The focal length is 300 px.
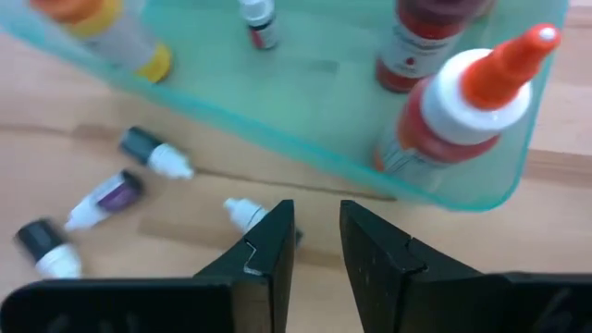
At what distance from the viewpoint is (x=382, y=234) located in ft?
0.261

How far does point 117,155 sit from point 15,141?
7.9 centimetres

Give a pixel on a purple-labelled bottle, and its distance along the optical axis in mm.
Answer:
(113, 196), 177 mm

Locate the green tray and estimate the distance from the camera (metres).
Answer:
[277,129], 0.194 metres

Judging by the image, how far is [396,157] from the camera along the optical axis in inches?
5.66

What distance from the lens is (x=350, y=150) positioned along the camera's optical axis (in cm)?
18.8

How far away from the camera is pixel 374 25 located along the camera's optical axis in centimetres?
20.3

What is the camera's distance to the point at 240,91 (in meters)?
0.202

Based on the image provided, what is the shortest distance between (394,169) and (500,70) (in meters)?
0.077

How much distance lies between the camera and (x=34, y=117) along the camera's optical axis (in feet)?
0.698

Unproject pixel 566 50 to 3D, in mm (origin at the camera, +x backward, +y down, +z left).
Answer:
(-188, -72, -171)

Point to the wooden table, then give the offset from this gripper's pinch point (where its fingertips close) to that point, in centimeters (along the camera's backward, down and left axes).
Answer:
[112, 222], offset (-8.2, 1.8, 12.7)

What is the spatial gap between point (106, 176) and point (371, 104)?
0.179 m

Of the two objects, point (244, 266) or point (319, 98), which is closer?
point (244, 266)

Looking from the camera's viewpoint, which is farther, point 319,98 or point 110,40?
point 319,98

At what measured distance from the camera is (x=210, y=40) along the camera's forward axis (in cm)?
21.2

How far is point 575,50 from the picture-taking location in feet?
0.615

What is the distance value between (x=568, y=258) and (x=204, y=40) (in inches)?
10.25

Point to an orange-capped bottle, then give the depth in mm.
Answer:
(463, 97), 93 mm

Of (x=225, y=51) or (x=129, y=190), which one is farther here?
(x=225, y=51)

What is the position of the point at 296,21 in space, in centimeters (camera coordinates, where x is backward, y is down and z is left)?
(-20.9, -10.0, -0.1)
